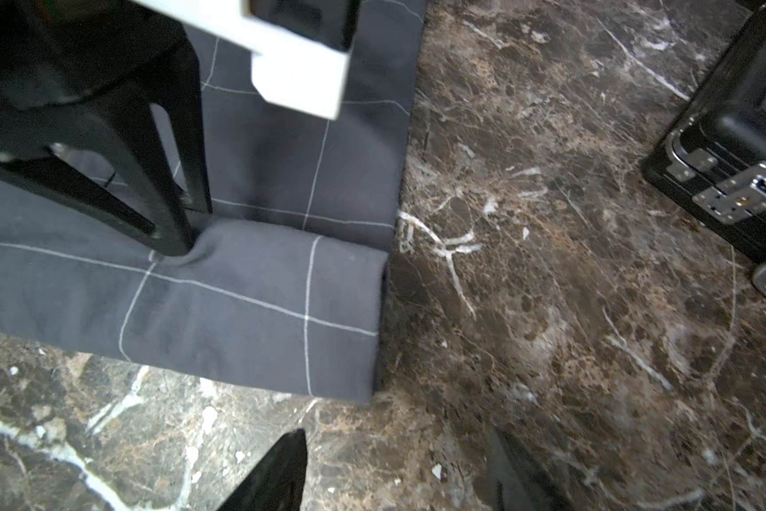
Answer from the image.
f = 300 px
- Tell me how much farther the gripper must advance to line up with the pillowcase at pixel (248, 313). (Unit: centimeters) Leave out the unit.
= 7.3
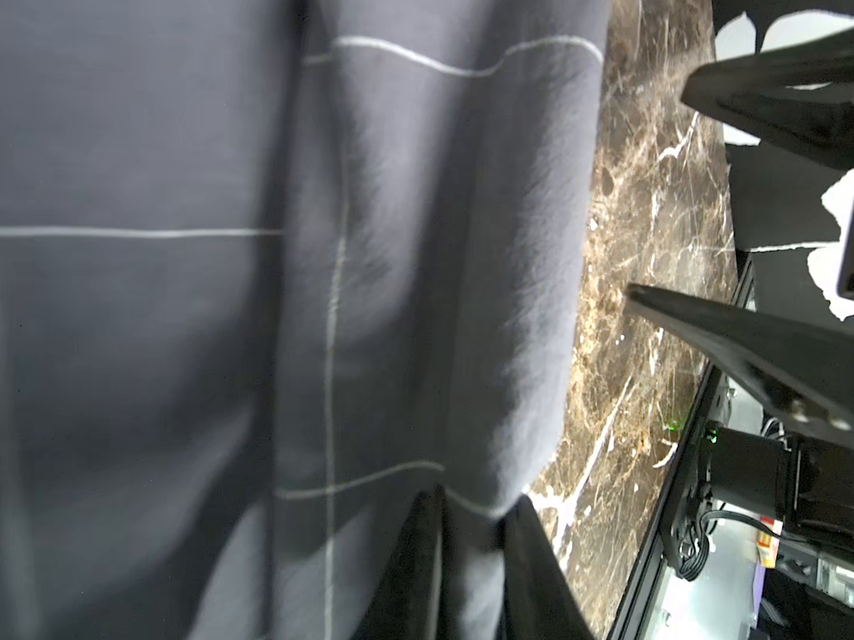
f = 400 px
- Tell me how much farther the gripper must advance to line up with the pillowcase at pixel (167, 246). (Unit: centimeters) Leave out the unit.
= 1.3
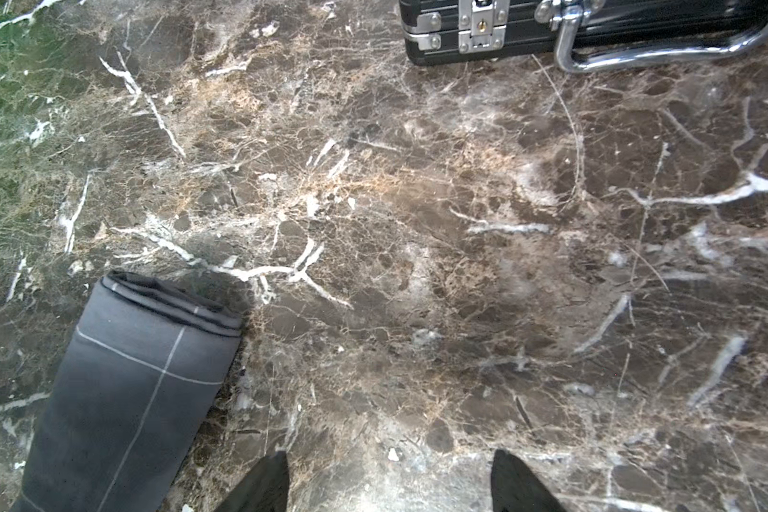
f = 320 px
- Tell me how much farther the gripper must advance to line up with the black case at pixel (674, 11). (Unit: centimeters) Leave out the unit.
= 16.2
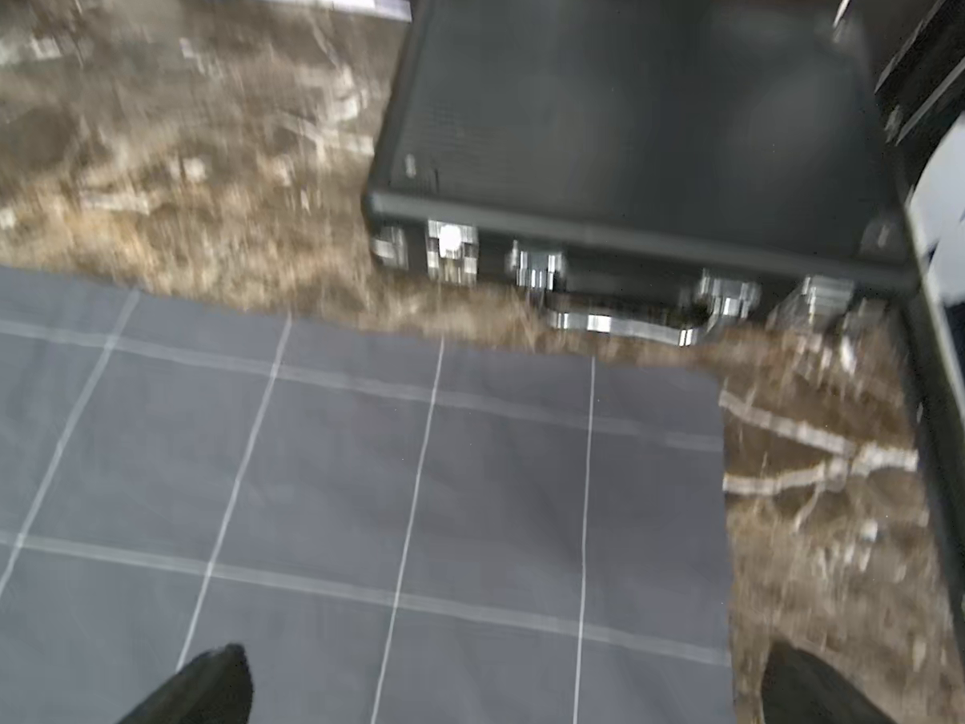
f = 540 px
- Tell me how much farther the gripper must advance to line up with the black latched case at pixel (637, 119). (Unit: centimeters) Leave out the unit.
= 27.4
